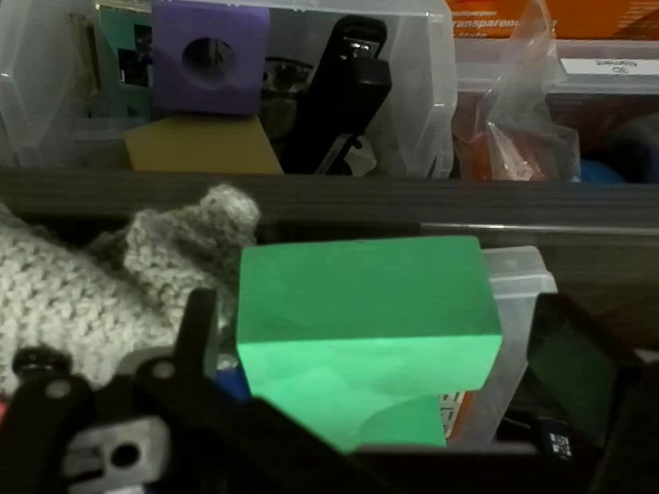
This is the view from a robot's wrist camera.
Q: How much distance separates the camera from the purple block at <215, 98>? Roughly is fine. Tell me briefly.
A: Roughly 40 centimeters from the viewpoint.
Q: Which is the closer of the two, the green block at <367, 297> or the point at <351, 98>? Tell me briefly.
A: The green block at <367, 297>, by the look of it.
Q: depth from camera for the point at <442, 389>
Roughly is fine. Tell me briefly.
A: 18 centimeters from the camera.
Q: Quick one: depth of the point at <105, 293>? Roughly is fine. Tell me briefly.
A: It's about 16 centimeters away.
